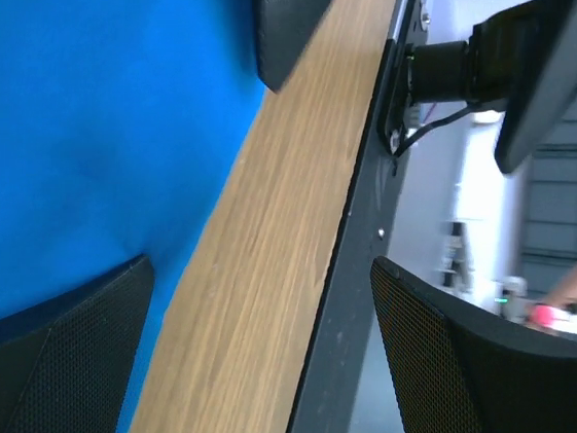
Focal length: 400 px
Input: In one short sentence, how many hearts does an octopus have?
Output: An octopus has three hearts.
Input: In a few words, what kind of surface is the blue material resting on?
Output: A light brown wood-look tabletop
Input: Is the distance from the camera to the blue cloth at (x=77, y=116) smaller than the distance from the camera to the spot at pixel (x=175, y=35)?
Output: yes
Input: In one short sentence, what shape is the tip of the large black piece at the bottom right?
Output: It narrows to a blunt, rounded tip.
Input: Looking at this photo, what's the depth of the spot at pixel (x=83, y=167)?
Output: 118 mm
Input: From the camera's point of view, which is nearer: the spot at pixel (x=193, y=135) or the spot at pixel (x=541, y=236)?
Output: the spot at pixel (x=193, y=135)
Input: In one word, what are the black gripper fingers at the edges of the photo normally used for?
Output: Grasping
